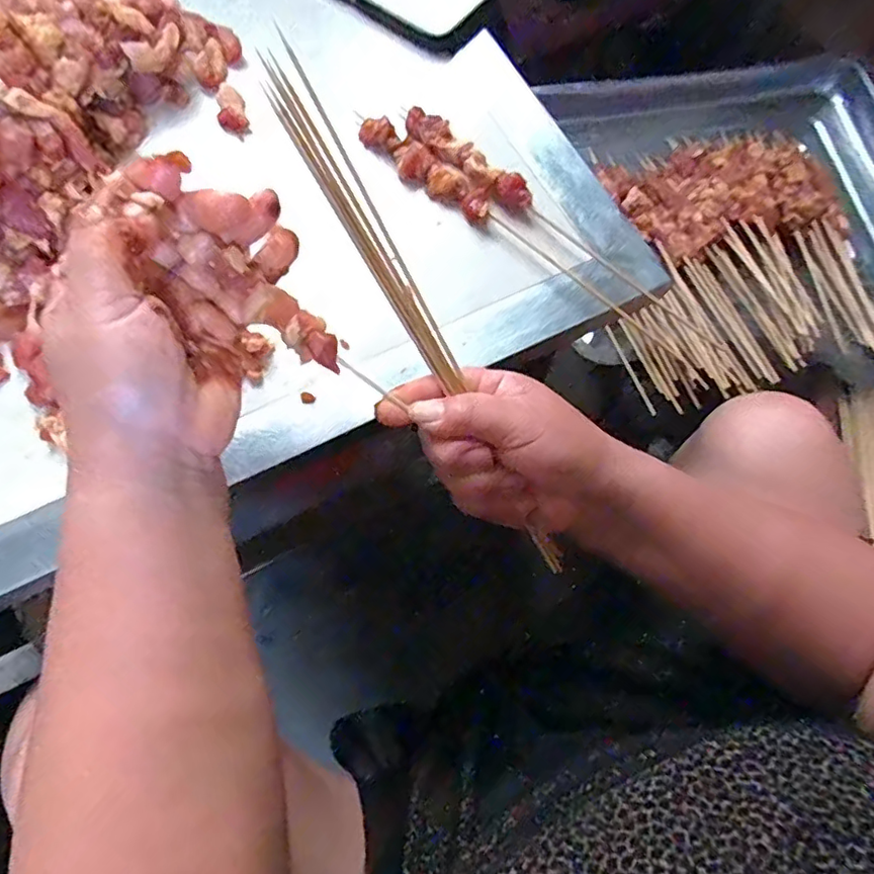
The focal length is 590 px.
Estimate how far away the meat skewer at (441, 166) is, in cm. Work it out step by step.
Edge pixels: (361, 122), (618, 312)
Actual span ≈ 21.4 cm
Apparent span = √((618 - 361)² + (312 - 122)²) = 320 px
Distance from the camera = focal length · actual span / apparent span = 590 · 21.4 / 320 = 39.5 cm
